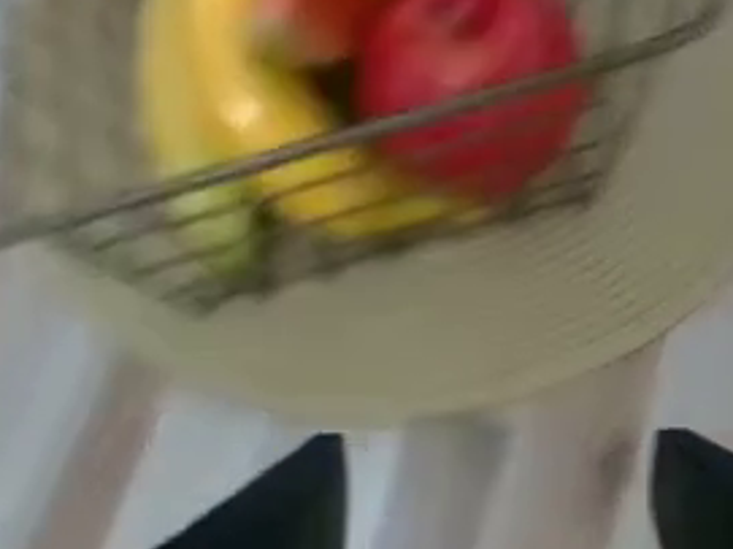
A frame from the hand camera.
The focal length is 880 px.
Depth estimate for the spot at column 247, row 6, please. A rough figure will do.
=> around 32 centimetres
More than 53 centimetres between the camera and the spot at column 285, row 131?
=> no
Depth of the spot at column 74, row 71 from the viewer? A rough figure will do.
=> around 42 centimetres
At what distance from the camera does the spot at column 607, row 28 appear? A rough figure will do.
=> around 37 centimetres
